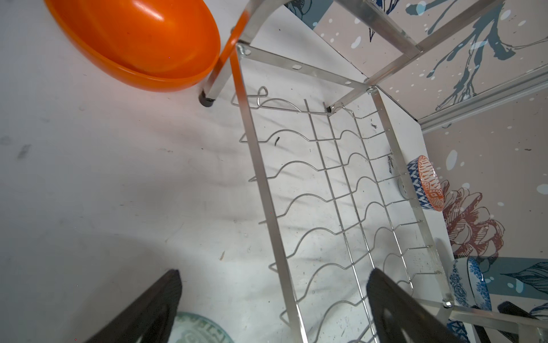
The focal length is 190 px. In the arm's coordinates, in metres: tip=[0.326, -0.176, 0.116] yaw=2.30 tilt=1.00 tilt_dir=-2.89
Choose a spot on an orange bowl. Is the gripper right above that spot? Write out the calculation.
Orange bowl: pixel (153, 42)
Going straight down, the gripper lands at: (203, 266)
Error right in the picture ≈ -0.078 m
Error up in the picture ≈ 0.183 m
Picture right, in the arm's axes = (cos(yaw), sin(yaw)) = (cos(2.30), sin(2.30)) = (-0.666, 0.746)
Picture up, in the arm's axes = (-sin(yaw), cos(yaw)) = (-0.746, -0.666)
Move = error right × picture right + error up × picture up = -0.078 × (-0.666, 0.746) + 0.183 × (-0.746, -0.666) = (-0.085, -0.180) m
Goal = tip + move = (0.326, -0.176) + (-0.085, -0.180) = (0.241, -0.356) m
Length of the move = √((-0.085)² + (-0.180)²) = 0.199 m
Lined up (within 0.02 m)? 0.199 ≥ 0.02, so no
